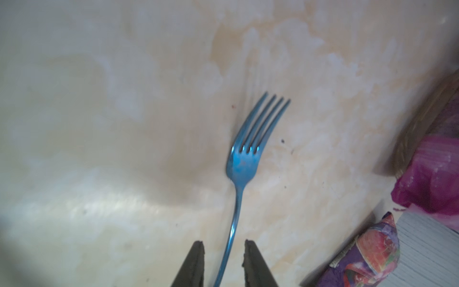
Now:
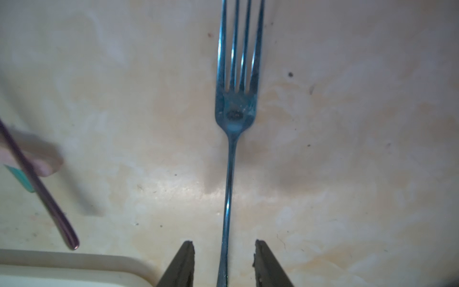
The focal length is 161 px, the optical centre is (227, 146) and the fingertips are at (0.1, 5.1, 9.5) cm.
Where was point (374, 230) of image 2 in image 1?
[310, 234]
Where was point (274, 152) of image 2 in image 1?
[264, 193]
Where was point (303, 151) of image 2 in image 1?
[281, 191]
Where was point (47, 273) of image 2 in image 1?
out of view
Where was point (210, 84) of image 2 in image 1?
[226, 143]
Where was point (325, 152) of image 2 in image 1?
[293, 190]
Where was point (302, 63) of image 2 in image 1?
[290, 134]
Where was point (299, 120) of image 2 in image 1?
[282, 171]
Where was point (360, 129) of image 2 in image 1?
[312, 174]
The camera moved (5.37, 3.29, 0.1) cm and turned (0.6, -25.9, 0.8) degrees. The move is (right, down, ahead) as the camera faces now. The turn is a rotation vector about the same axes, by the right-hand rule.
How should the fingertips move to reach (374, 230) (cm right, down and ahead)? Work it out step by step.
Same point in image 1: (310, 234)
Lens distortion: small
With the camera's turn undone = (310, 234) rotated by (-0.6, 25.9, -0.8) degrees = (446, 278)
Parallax in x = 446 - 374 = 72 px
Pixels from centre = 446 - 227 = 219 px
Depth = (focal length × move right - pixels from centre × move ahead) / parallax = (161 × 5.37 - 219 × 0.1) / 72 = (864.57 - 21.9) / 72 = 842.67 / 72 = 11.7 cm
Right of the camera ≈ 10.8 cm
Down from the camera ≈ 5.7 cm
From the fingertips = (right, down, depth) - fingertips = (10.8, 5.7, 11.7) - (0.1, 5.1, 9.5) = (10.7, 0.6, 2.2) cm
Is that point where the fingertips would close? no
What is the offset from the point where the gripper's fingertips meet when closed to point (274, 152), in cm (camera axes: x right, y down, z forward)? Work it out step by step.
Same point in image 1: (264, 193)
Lens distortion: small
With the camera's turn undone = (264, 193) rotated by (-0.6, 25.9, -0.8) degrees = (358, 206)
Parallax in x = 358 - 274 = 84 px
Pixels from centre = 358 - 227 = 131 px
Depth = (focal length × move right - pixels from centre × move ahead) / parallax = (161 × 5.37 - 131 × 0.1) / 84 = (864.57 - 13.1) / 84 = 851.47 / 84 = 10.1 cm
Right of the camera = (x - centre x) × depth / focal length = (274 - 227) × 10.1 / 161 = 2.9 cm
Down from the camera = (y - centre y) × depth / focal length = (152 - 146) × 10.1 / 161 = 0.4 cm
From the fingertips = (right, down, depth) - fingertips = (2.9, 0.4, 10.1) - (0.1, 5.1, 9.5) = (2.8, -4.7, 0.6) cm
Is that point where the fingertips would close? no
